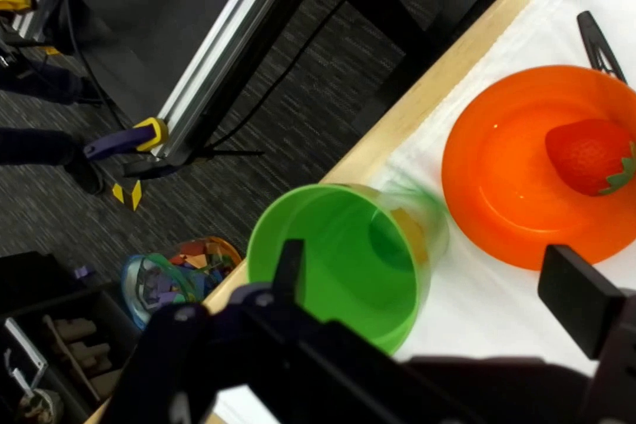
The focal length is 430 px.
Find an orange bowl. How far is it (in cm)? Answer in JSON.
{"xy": [493, 194], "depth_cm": 30.2}
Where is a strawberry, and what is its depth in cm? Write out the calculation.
Pixel: (588, 155)
Endpoints: (584, 120), (603, 195)
Size in the image = √((603 - 584)² + (195 - 120)²) = 77 px
Real size ≈ 4.5 cm
Depth = focal length × real size / size in the image = 430 × 4.5 / 77 = 25.1 cm
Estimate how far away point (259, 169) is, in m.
1.418
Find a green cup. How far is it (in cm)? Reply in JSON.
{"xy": [346, 254], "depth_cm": 31.1}
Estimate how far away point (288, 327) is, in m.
0.100
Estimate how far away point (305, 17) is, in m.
1.292
